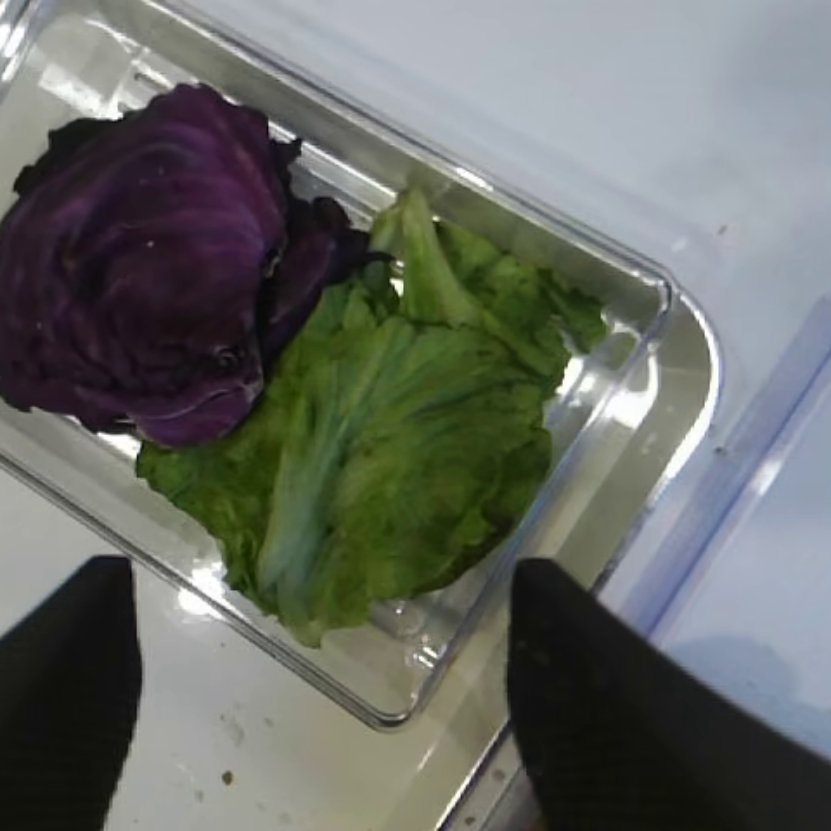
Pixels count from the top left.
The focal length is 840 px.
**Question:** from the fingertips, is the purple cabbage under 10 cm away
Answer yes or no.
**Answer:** no

